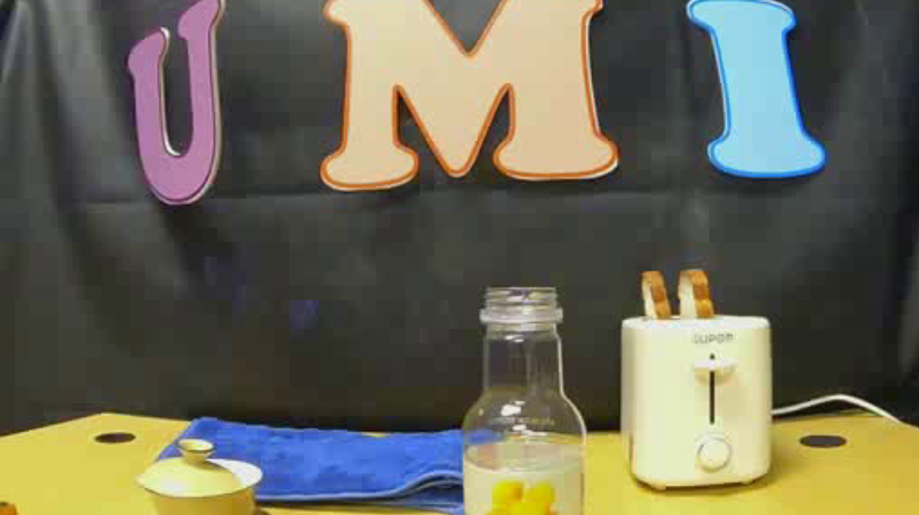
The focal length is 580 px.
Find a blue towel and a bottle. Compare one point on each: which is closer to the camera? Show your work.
Blue towel: at (324, 463), depth ≈ 48.1 cm
Bottle: at (525, 427), depth ≈ 26.0 cm
Compare the depths: 26.0 < 48.1
Answer: bottle
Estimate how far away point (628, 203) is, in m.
0.679
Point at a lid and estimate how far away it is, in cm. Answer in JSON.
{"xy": [187, 477], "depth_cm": 32.3}
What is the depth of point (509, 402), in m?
0.268
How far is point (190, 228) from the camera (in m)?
0.698
